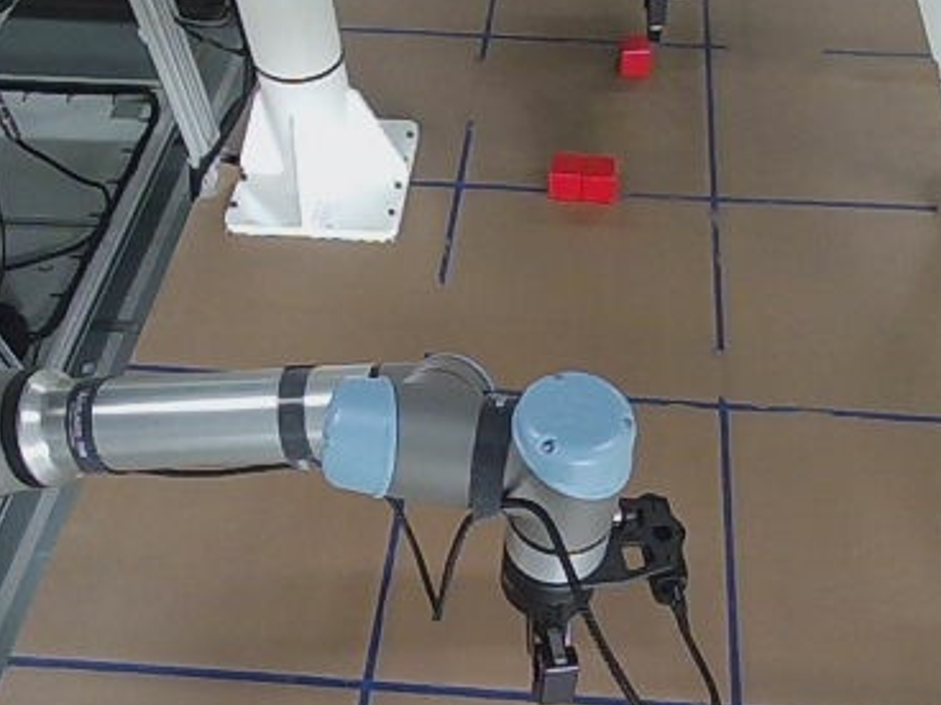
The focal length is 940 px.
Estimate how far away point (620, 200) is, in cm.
145.4
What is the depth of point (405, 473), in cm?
58.6
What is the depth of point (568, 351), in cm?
129.5
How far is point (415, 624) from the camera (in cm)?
106.3
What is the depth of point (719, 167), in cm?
150.9
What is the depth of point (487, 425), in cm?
58.4
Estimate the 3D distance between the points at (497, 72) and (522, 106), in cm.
10.4
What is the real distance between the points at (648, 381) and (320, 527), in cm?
46.3
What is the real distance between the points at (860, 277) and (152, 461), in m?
1.025
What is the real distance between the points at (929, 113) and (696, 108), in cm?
39.2
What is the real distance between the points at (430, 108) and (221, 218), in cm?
40.3
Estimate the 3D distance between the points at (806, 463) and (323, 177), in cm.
81.4
